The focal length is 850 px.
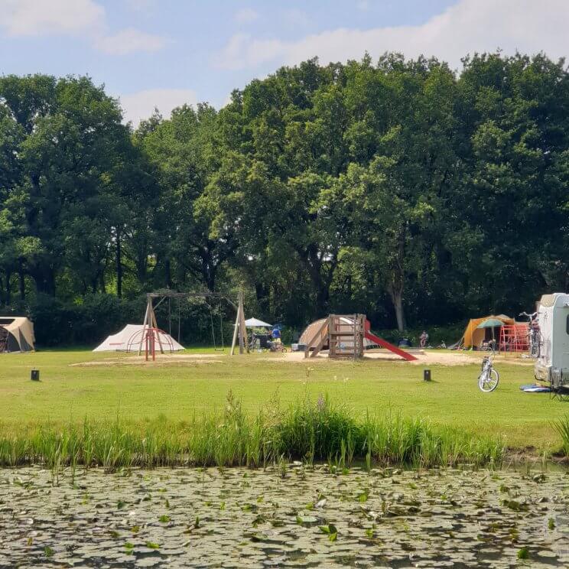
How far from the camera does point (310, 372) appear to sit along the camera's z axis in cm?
3123

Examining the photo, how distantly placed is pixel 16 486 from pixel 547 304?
16282 millimetres

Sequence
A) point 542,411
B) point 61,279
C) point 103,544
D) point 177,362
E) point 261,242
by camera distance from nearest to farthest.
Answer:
point 103,544, point 542,411, point 177,362, point 261,242, point 61,279

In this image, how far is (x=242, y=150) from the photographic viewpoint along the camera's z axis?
6500 centimetres

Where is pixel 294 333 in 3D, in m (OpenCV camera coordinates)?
(0.69, 3.54, 60.84)

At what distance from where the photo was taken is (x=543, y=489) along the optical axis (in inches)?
488

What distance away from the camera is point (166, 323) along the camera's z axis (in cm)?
6438

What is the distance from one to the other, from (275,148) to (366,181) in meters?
9.31

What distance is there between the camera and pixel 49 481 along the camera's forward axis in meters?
12.8

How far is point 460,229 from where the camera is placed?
59.7m

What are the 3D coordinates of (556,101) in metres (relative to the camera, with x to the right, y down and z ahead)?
(19.40, -13.07, 60.44)

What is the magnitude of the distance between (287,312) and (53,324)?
17.7 metres

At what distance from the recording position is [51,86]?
6631 cm

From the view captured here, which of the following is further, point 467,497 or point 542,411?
point 542,411

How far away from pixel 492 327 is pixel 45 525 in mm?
43885

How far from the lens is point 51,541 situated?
9.70m

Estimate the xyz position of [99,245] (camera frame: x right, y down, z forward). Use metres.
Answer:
(-13.92, -2.91, 63.81)

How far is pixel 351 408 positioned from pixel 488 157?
44855 millimetres

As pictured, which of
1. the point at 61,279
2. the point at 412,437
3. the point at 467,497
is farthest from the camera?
the point at 61,279

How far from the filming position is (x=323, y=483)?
12.8m

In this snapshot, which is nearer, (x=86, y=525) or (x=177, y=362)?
(x=86, y=525)

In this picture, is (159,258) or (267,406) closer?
(267,406)

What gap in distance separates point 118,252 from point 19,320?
15.6 m
